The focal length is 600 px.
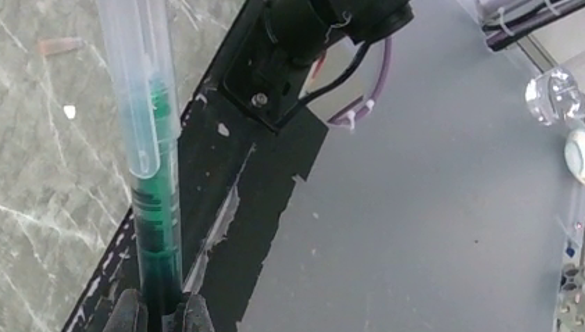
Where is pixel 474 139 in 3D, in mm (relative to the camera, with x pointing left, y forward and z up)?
(-202, 731, 27)

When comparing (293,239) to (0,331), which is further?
(293,239)

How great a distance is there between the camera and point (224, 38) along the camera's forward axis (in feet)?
1.75

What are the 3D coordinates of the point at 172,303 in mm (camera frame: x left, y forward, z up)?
(25, 123, -29)

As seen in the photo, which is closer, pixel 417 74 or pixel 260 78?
pixel 260 78

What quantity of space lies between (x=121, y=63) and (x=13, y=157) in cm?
32.1

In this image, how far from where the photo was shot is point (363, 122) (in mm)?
612

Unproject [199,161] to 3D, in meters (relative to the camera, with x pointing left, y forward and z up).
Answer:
(0.074, 0.473, 0.003)

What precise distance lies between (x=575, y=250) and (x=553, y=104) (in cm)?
18.7

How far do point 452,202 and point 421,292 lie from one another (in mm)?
120

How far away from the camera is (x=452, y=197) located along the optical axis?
67.3cm

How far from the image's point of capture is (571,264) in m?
0.79

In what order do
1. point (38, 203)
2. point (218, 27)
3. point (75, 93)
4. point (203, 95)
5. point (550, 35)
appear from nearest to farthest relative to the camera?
point (38, 203) < point (75, 93) < point (203, 95) < point (218, 27) < point (550, 35)

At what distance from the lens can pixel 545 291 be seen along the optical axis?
29.13 inches

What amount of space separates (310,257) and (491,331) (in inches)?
9.92

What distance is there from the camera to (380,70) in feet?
2.14

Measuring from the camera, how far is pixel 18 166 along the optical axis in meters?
0.38

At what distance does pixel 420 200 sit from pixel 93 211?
352mm

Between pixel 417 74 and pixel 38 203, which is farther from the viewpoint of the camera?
pixel 417 74

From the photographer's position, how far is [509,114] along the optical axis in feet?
2.62

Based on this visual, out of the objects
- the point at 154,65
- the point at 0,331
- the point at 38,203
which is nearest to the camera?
the point at 154,65

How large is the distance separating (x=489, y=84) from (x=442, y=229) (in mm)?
233

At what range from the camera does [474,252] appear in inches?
26.37
